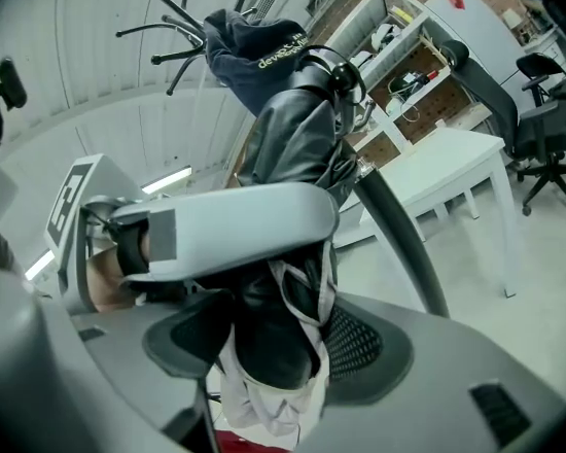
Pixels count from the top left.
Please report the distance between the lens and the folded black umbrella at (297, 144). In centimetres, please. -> 8.7
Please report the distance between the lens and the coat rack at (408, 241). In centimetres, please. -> 20.5
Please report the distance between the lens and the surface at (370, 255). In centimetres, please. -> 158.1
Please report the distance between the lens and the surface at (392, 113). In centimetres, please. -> 95.4
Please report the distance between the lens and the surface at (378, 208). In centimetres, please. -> 20.5
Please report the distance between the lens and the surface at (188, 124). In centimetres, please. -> 179.4
